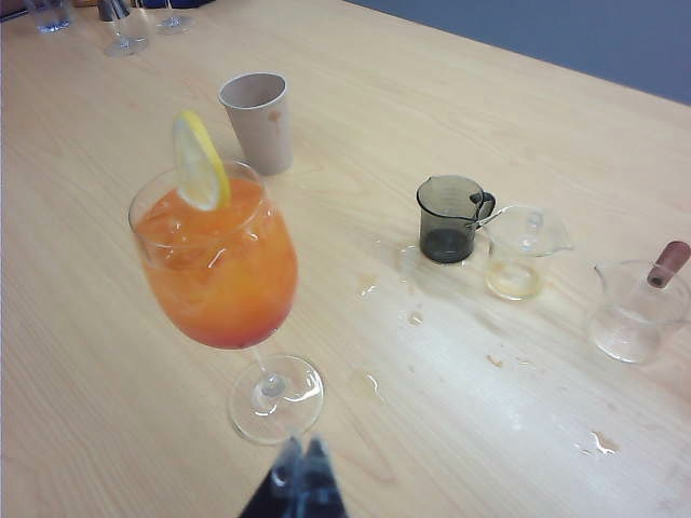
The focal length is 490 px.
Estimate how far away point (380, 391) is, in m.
0.38
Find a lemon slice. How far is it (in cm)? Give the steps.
Position in the image: (202, 180)
Opposite edges: (196, 114), (206, 209)
Span in the image = √((206 - 196)² + (209 - 114)²) = 96 px
Physical span ≈ 4.5 cm
Depth = focal length × physical span / span in the image = 490 × 4.5 / 96 = 23.0 cm
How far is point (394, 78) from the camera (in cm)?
71.4
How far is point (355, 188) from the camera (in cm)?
54.7
